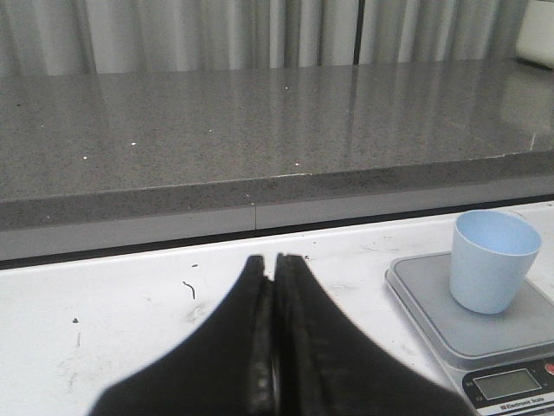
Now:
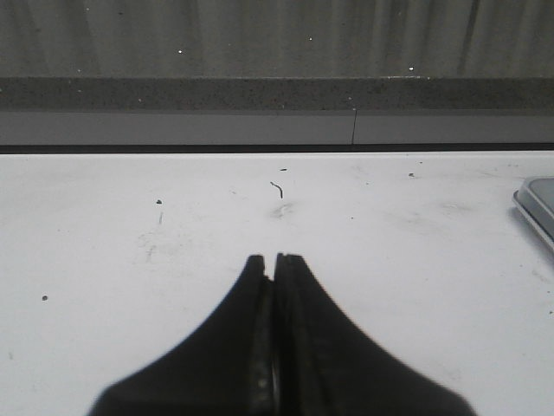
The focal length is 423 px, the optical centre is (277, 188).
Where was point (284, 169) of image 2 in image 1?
[195, 265]
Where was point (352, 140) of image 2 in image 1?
[256, 226]
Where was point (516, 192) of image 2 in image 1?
[386, 271]
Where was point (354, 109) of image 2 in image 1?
[253, 203]
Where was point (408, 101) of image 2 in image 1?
[297, 193]
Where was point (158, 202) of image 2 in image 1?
[75, 321]
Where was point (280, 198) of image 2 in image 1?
[193, 298]
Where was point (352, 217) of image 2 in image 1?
hidden
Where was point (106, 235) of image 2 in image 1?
[26, 368]
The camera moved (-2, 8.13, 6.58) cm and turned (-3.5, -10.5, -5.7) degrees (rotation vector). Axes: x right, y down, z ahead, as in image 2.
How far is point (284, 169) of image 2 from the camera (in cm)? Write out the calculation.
Match in image 1: (195, 265)
Lens distortion: small
With the camera's turn undone = (195, 265) rotated by (3.5, 10.5, 5.7) degrees = (268, 233)
Shift in y = 233 − 169 = 64 px
Pixels from centre = 233 − 188 = 45 px
Depth = (focal length × move down − pixels from centre × move ahead) ÷ shift = (423 × 8.13 − 45 × 6.58) ÷ 64 = (3438.99 − 296.1) ÷ 64 = 3142.89 ÷ 64 = 49.1 cm
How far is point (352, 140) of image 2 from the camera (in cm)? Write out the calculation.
Match in image 1: (256, 226)
Lens distortion: small
With the camera's turn undone = (256, 226) rotated by (3.5, 10.5, 5.7) degrees = (331, 202)
Shift in y = 202 − 140 = 62 px
Pixels from centre = 202 − 188 = 14 px
Depth = (focal length × move down − pixels from centre × move ahead) ÷ shift = (423 × 8.13 − 14 × 6.58) ÷ 62 = (3438.99 − 92.12) ÷ 62 = 3346.87 ÷ 62 = 54.0 cm
